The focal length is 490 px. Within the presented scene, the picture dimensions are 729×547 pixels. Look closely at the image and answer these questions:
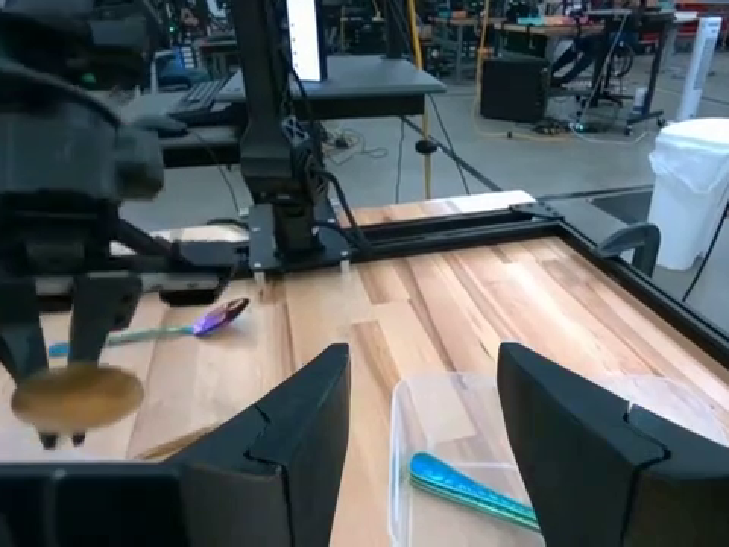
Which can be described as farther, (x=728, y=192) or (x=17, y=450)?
(x=728, y=192)

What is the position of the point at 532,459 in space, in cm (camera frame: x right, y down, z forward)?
(3.1, 3.5, 8.9)

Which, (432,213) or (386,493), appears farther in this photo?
(432,213)

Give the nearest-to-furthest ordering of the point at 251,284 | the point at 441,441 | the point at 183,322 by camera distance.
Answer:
the point at 441,441, the point at 183,322, the point at 251,284

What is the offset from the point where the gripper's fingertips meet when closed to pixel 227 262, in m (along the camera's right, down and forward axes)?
(-0.097, -0.026, 0.188)

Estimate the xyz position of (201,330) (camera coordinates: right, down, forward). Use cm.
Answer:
(-17.8, 6.3, 54.4)

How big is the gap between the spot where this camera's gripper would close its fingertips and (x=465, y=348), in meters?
0.413

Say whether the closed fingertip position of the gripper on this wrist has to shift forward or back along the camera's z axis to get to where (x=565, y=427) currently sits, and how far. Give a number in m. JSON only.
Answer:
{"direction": "back", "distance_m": 0.032}

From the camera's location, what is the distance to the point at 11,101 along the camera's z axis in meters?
0.233

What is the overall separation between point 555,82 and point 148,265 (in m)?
5.511

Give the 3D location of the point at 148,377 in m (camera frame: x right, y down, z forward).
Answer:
(-0.212, 0.102, 0.488)

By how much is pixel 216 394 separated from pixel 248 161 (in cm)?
25.9

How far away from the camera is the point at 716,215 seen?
85.12 inches

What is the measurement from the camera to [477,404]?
43.5 cm

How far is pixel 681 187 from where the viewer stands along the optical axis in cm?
214.2

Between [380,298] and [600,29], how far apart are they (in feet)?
16.575

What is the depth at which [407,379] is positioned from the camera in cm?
46.8

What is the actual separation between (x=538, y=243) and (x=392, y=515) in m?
0.489

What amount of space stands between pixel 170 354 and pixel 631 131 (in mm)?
4985

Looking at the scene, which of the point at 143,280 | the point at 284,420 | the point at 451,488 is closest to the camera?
the point at 284,420

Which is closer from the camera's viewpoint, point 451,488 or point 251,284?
point 451,488

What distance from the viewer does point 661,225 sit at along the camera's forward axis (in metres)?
2.299

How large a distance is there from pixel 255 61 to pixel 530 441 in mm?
509

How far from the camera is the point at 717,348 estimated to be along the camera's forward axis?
470mm

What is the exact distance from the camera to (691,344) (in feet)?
1.621

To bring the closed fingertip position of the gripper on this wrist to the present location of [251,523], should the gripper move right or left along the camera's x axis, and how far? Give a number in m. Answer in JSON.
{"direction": "left", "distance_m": 0.027}

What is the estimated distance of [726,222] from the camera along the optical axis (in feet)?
9.164
